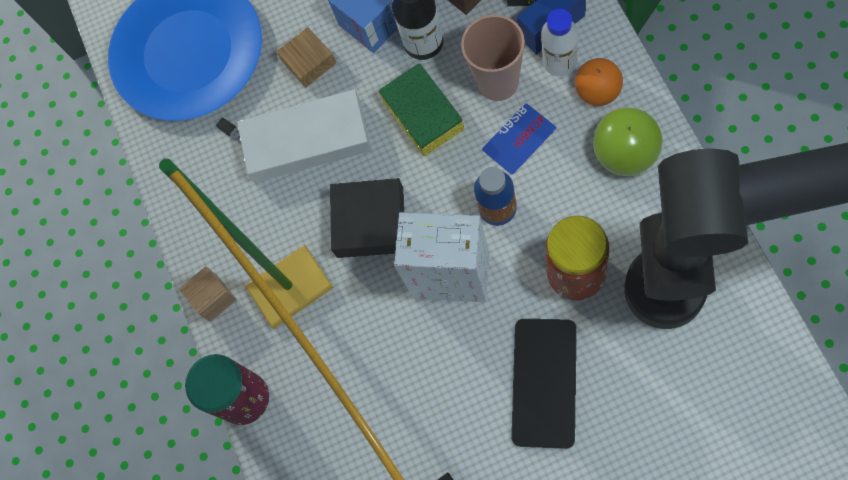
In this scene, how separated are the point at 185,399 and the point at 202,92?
1.038m

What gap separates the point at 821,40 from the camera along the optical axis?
2.315 m

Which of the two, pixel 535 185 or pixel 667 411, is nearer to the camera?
pixel 667 411

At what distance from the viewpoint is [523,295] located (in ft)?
4.191

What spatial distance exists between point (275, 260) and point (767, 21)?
1.488m

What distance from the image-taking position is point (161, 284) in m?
2.350

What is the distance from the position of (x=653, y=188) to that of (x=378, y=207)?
34.2 cm

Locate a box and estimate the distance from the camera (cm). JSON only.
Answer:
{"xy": [365, 217], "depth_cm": 129.4}

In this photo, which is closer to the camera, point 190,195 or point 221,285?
point 190,195

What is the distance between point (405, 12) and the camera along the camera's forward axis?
1.285 metres

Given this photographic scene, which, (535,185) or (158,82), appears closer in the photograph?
(535,185)

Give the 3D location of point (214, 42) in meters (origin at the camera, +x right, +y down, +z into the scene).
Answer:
(-0.287, -0.271, 1.433)

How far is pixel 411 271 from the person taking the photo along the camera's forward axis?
1.167m

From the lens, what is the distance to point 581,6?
1.344 metres

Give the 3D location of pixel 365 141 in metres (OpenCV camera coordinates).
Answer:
(-0.074, -0.125, 1.329)

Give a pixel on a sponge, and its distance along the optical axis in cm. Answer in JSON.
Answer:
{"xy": [422, 109], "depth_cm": 133.1}

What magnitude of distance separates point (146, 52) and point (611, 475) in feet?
2.740

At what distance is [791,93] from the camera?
2.288 metres

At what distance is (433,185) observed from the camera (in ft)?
4.379
